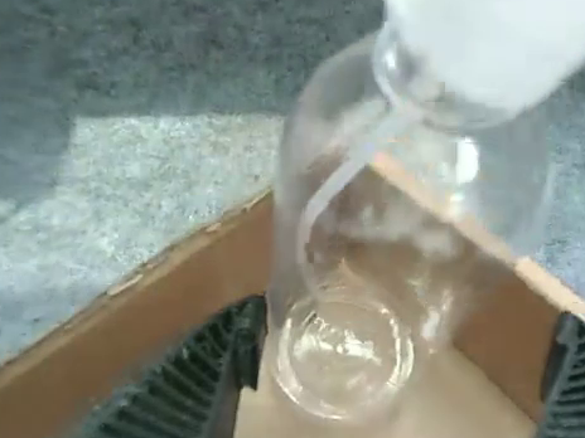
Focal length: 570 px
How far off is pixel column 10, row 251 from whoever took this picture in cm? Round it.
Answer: About 16 centimetres
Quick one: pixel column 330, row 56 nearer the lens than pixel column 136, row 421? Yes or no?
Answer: No
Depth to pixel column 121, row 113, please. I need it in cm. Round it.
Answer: About 19 centimetres
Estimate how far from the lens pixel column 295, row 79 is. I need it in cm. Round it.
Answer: About 21 centimetres
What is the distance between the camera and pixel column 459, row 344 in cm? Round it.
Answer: About 15 centimetres
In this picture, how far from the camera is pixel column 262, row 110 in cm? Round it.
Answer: About 20 centimetres
